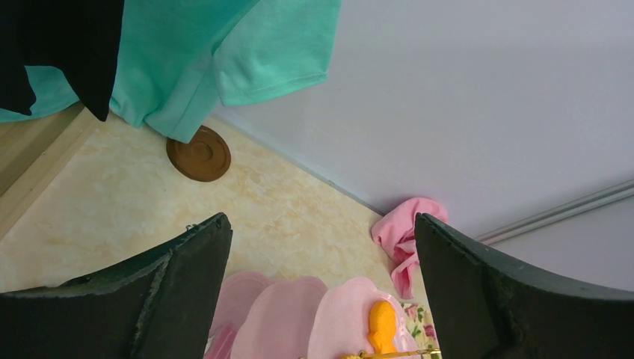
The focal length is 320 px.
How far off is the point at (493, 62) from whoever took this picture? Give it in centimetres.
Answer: 54.4 centimetres
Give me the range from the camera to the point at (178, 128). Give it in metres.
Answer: 0.473 metres
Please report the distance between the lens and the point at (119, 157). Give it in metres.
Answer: 0.465 metres
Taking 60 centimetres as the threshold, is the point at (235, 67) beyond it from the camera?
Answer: No
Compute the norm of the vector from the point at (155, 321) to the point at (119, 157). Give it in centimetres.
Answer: 46.2 centimetres
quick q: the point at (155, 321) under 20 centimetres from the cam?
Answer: Yes
